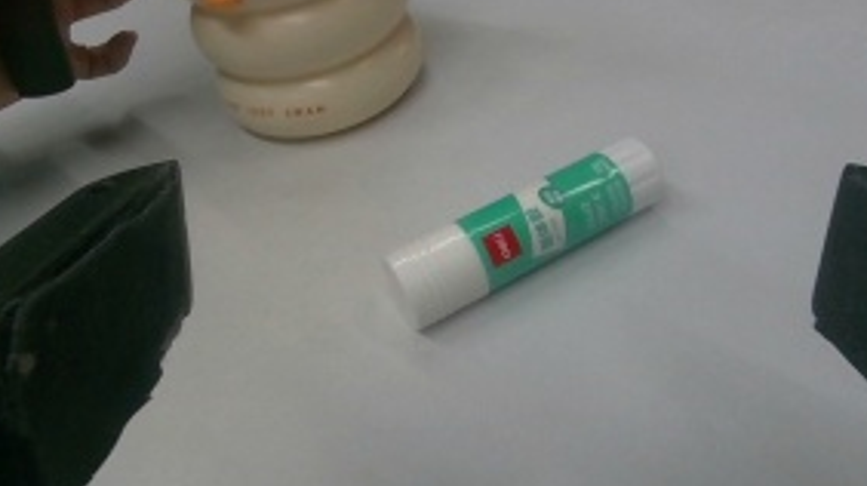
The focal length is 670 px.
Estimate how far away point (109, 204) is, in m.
0.074
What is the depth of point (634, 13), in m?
0.349
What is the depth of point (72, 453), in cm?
6.3
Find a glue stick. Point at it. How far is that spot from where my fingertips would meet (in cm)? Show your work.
Where the fingertips would meet: pixel (485, 192), depth ≈ 11.2 cm
Glue stick: pixel (524, 229), depth ≈ 20.9 cm
Forward = object depth - fingertip depth = 20.9 - 11.2 = 9.7 cm
Right of the fingertips ≈ 2.0 cm
Down from the fingertips ≈ 1.7 cm
Distance = √(forward² + right² + down²) = √(9.7² + 2.0² + 1.7²) = 10.0 cm
